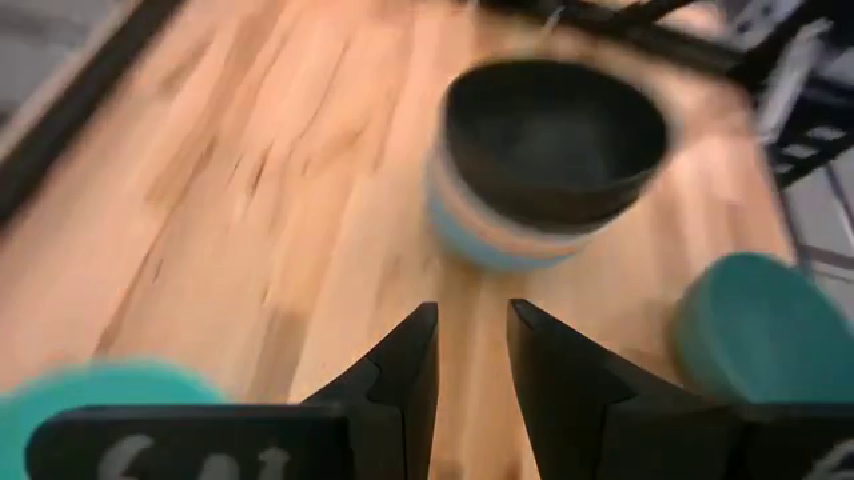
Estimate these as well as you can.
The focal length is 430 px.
Please state the horizontal and vertical adjustment that aligns the gripper's axis with the black bowl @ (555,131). Answer in metres. Answer: right 0.081 m and up 0.025 m
If the end effector travels 0.35 m straight along where it's pointed, does it stop short of the black bowl? Answer: no
